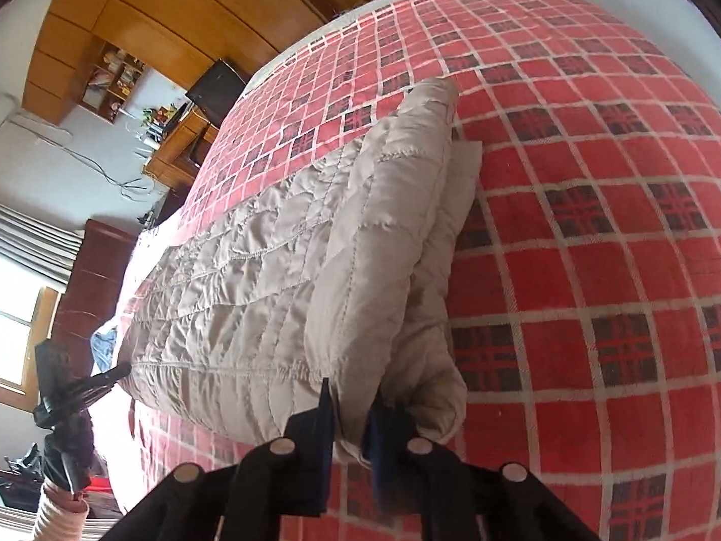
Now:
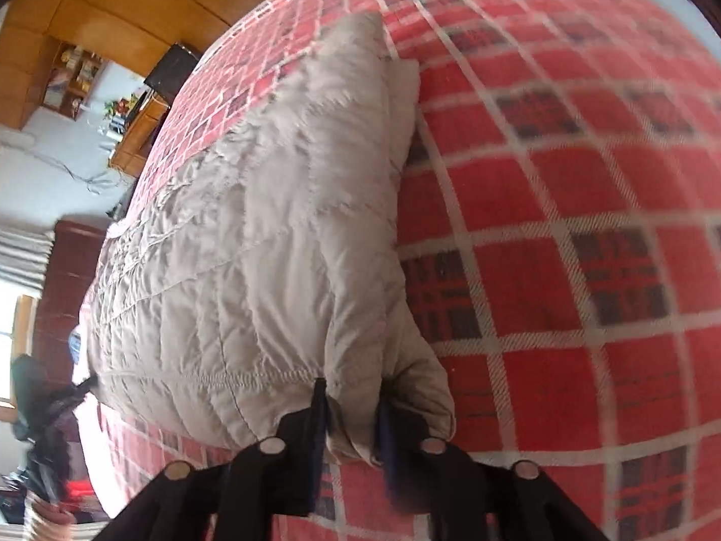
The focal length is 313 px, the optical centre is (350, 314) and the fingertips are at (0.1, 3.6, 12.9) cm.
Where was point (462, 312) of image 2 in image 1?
[508, 372]
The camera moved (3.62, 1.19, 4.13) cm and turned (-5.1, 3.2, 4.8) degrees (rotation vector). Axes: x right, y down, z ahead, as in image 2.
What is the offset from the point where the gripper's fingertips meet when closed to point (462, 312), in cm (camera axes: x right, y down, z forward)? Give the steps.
Match in image 1: (508, 372)
Lens distortion: too large to triangulate
Depth by eye: about 12.9 cm
Right of the camera: about 4.8 cm
Down from the camera: about -0.1 cm
From the fingertips = (right, down, depth) - fingertips = (4.8, -0.1, 12.9) - (0.1, 3.6, 12.9) = (4.7, -3.7, 0.0) cm
Between the fingers? no
